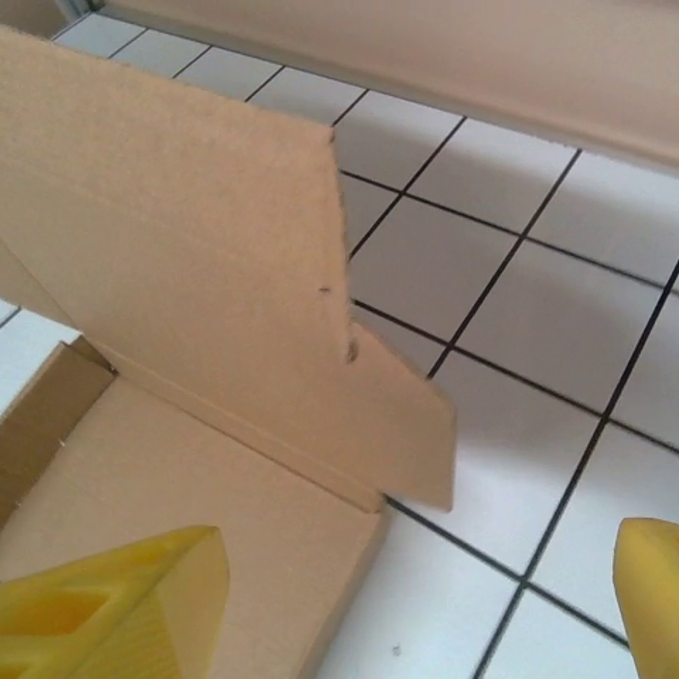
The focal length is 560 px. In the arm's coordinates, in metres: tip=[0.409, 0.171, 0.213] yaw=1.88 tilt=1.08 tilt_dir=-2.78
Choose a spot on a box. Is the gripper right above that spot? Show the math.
Box: at (161, 215)
Where the gripper would land: (461, 666)
Offset right in the picture ≈ -0.071 m
Offset up in the picture ≈ 0.095 m
Picture right, in the arm's axes = (cos(yaw), sin(yaw)) = (cos(1.88), sin(1.88)) = (-0.304, 0.953)
Picture up, in the arm's axes = (-sin(yaw), cos(yaw)) = (-0.953, -0.304)
Move = offset right * picture right + offset up * picture up = -0.071 * (-0.304, 0.953) + 0.095 * (-0.953, -0.304) = (-0.069, -0.097) m
New position = tip + move = (0.409, 0.171) + (-0.069, -0.097) = (0.340, 0.074) m
Distance to move = sqrt((-0.069)^2 + (-0.097)^2) = 0.119 m
Lined up (within 0.02 m)? 0.119 >= 0.02, so no
